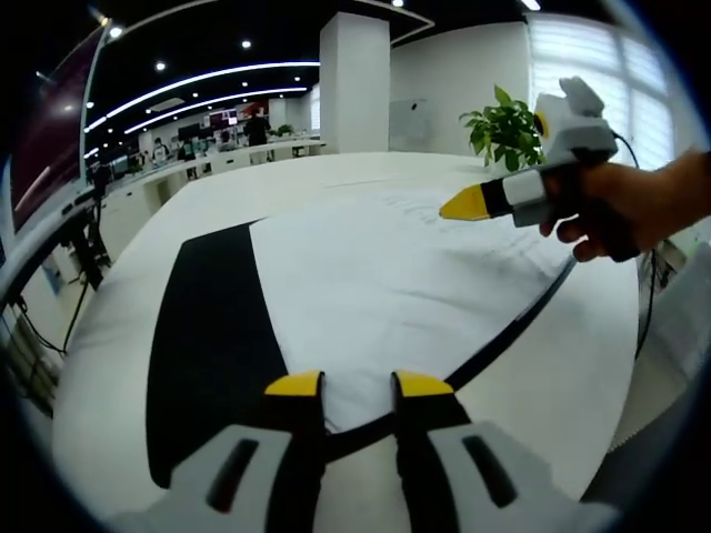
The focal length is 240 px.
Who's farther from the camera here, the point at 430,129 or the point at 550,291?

the point at 430,129

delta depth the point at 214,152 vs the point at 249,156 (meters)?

0.56 meters

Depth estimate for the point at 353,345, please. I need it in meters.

0.14 meters

